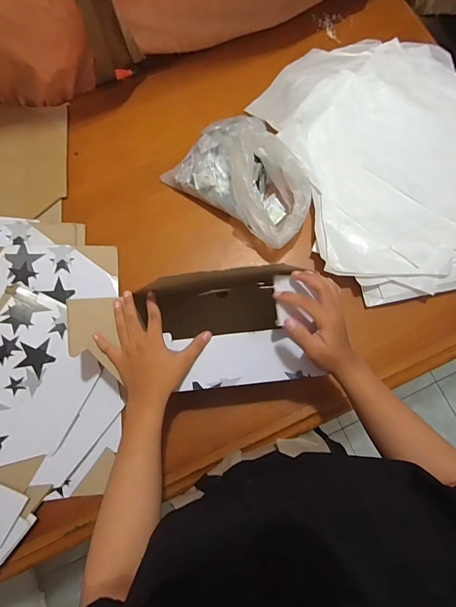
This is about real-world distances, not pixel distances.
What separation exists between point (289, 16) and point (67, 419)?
0.895 metres

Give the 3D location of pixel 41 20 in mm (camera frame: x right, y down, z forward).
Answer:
(-294, -448, 540)

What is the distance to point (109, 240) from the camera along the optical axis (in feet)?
2.085

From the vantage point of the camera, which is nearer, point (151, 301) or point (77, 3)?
point (151, 301)

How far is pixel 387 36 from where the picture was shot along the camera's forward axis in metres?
0.716

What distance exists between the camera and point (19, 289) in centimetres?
56.3

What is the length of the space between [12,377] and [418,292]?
67.7cm

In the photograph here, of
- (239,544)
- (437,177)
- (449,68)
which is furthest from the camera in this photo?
(449,68)

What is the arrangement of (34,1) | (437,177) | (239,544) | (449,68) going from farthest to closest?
1. (449,68)
2. (437,177)
3. (34,1)
4. (239,544)

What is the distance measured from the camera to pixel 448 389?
131.0cm

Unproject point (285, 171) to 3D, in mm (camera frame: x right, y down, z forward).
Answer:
(97, -224, 580)

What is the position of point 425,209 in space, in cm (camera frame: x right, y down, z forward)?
(34.7, -16.5, 59.8)

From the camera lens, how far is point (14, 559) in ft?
1.721

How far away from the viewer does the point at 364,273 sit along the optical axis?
55.9 centimetres

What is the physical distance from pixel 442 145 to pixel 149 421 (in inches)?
26.52

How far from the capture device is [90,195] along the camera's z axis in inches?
25.91

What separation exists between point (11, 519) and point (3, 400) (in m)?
0.178

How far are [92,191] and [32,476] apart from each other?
0.505 m

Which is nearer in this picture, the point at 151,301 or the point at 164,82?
the point at 151,301

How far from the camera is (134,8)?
58.6cm

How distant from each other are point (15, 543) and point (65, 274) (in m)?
0.427

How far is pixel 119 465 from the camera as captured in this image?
0.404 meters
